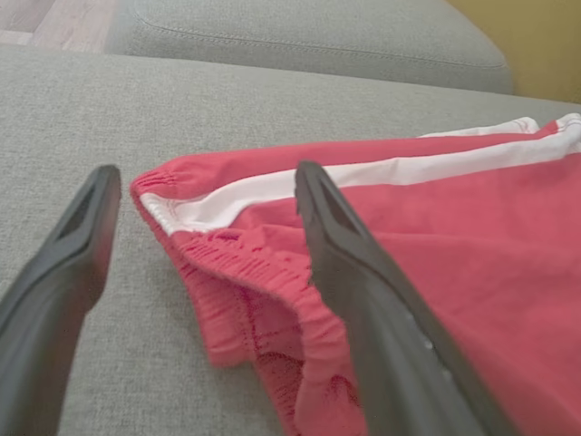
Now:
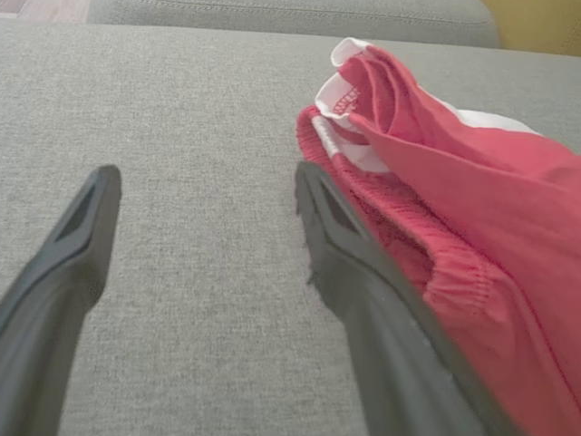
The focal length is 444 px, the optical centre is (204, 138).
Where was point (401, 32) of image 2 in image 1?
[417, 73]
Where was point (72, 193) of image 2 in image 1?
hidden
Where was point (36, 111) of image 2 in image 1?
[62, 146]
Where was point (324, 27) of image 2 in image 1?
[340, 66]
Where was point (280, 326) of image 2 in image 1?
hidden
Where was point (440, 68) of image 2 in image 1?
[460, 115]
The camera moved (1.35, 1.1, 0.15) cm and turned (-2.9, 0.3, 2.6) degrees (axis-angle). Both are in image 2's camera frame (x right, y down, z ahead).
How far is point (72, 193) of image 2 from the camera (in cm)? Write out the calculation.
In image 1: hidden, so can't triangulate
Estimated depth ≈ 21.4 cm
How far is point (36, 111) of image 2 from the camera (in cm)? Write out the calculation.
In image 1: (62, 146)
Lens distortion: small
With the camera's turn undone = (62, 146) rotated by (2.9, -0.3, -2.6) degrees = (59, 130)
Disparity in x = 59 - 36 = 23 px
Pixels from centre = 59 - 204 = -145 px
Depth = (focal length · move right - pixels from centre · move ahead) / disparity = (444 · 1.35 - (-145) · 0.15) / 23 = (599.4 - (-21.75)) / 23 = 621.15 / 23 = 27.0 cm
